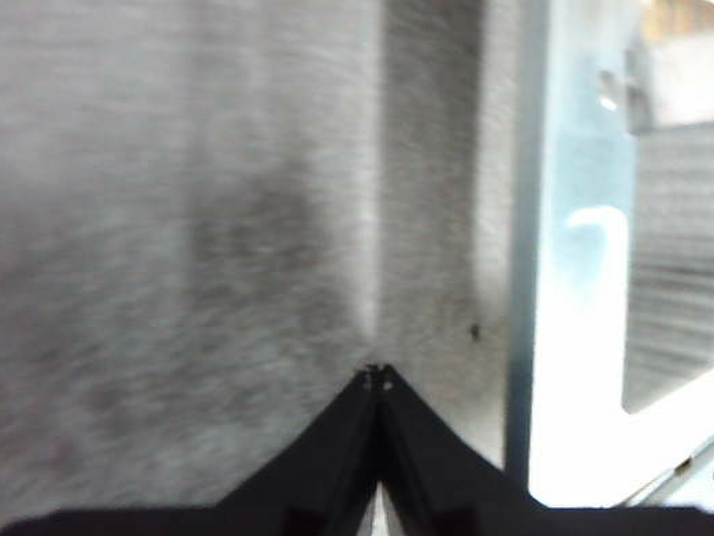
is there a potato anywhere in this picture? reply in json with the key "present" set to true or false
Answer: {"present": false}
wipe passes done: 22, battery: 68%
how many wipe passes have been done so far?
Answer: 22 passes
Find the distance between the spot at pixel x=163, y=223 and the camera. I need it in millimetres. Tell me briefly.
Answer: Depth: 104 millimeters.
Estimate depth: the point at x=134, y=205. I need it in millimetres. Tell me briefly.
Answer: Roughly 102 millimeters from the viewpoint.
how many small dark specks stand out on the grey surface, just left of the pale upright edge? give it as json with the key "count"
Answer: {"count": 1}
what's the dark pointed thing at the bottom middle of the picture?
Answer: the gripper
